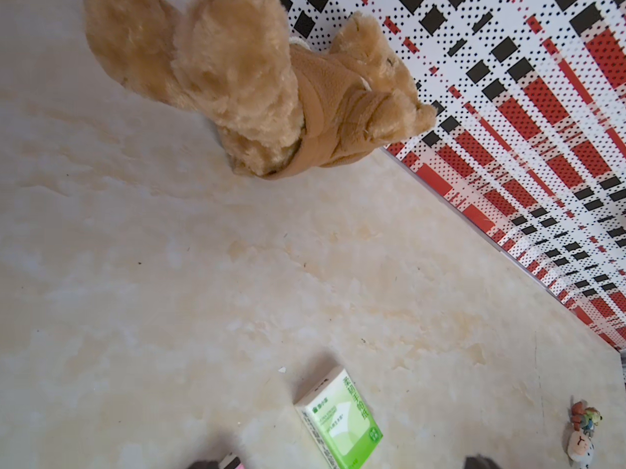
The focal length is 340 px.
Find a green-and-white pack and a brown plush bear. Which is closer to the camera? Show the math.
Green-and-white pack: pixel (337, 417), depth ≈ 29.3 cm
Brown plush bear: pixel (300, 108), depth ≈ 26.3 cm
Depths: 26.3 < 29.3
Closer: brown plush bear
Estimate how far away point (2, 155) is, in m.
0.233
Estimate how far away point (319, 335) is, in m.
0.339
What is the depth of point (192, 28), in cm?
17.3
